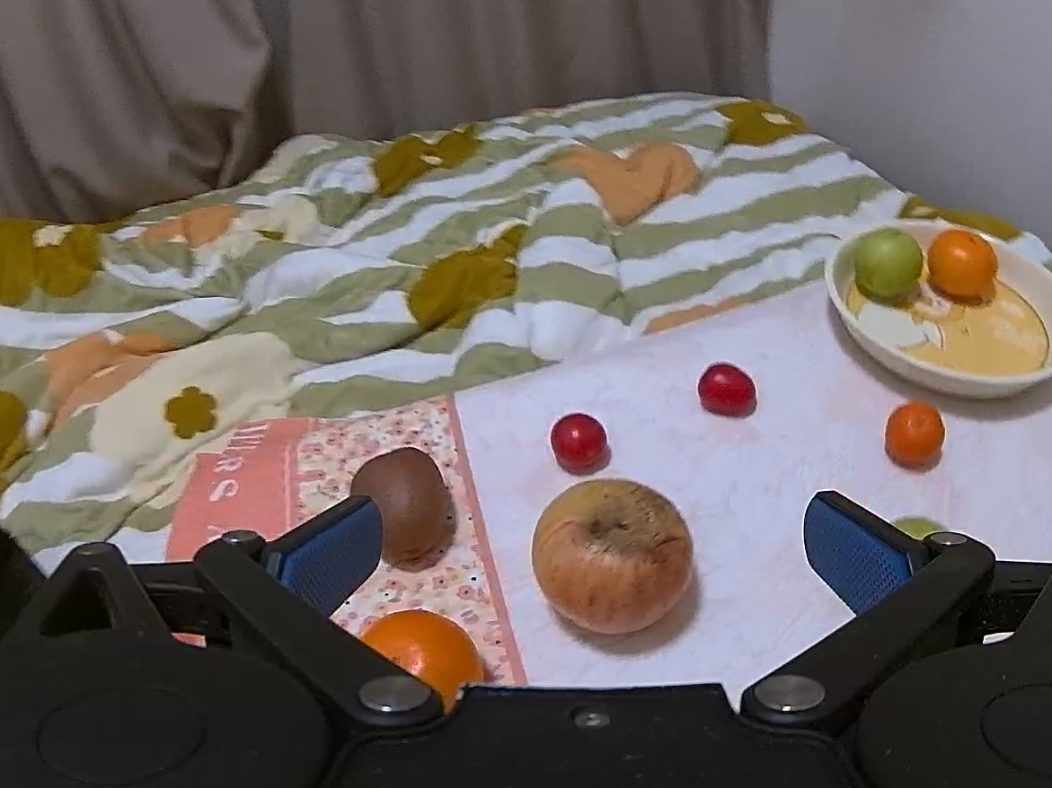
Operator: I'm about to grab the old apple at 614,556. How wide is it? Measure in cm. Round it.
Robot: 7 cm
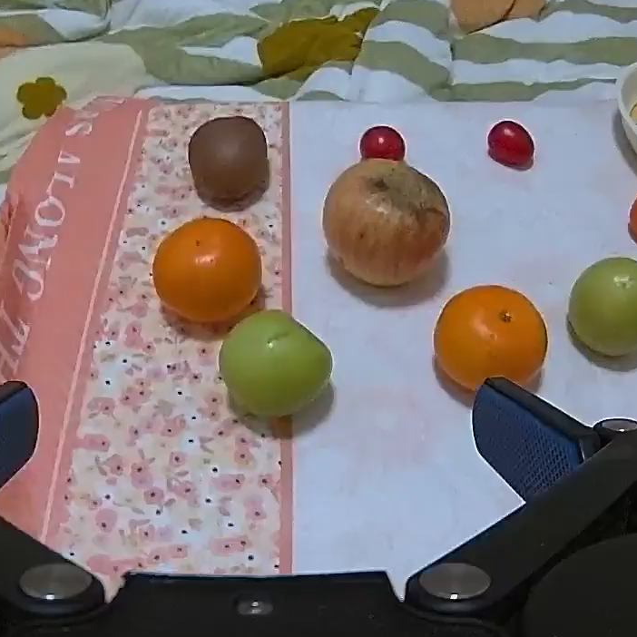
Operator: I'm about to grab the green apple at 274,364. How wide is it? Measure in cm. Round it.
Robot: 5 cm
